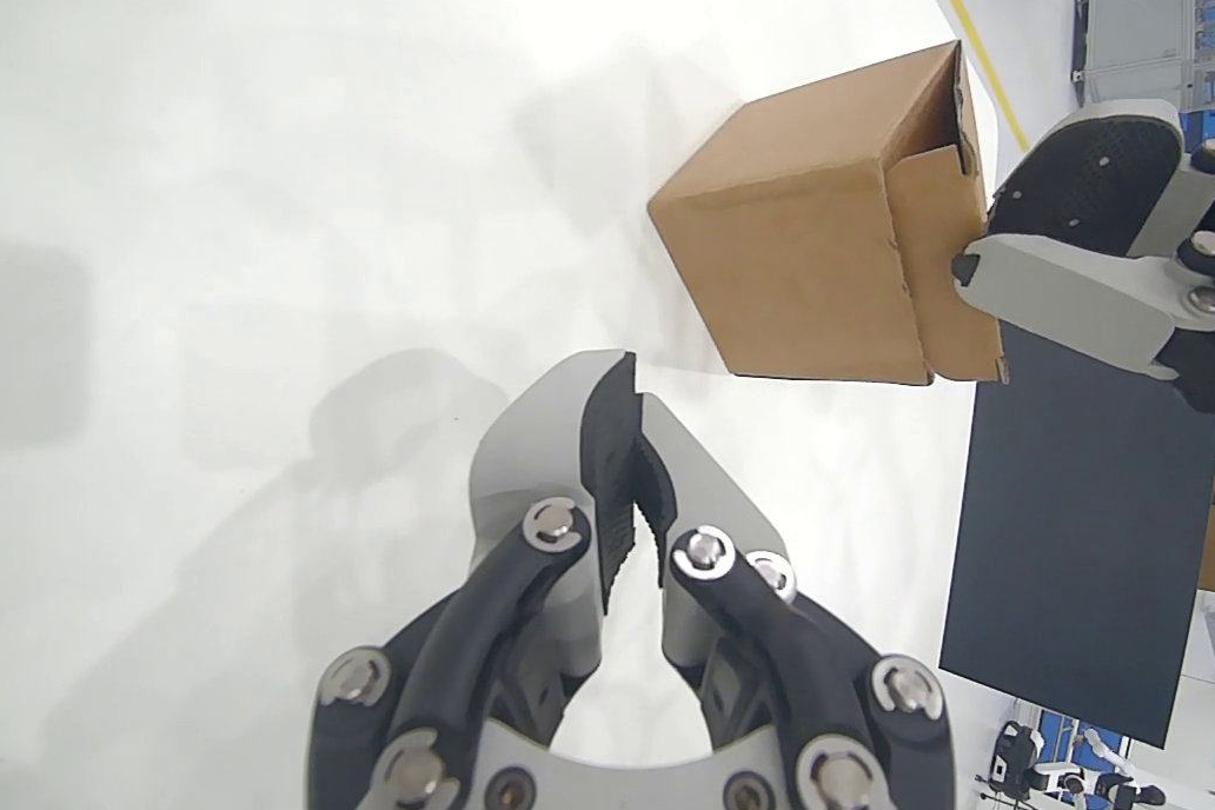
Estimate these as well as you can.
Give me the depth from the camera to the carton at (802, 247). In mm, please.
Depth: 168 mm.
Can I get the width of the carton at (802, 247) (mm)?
I'd say 95 mm.
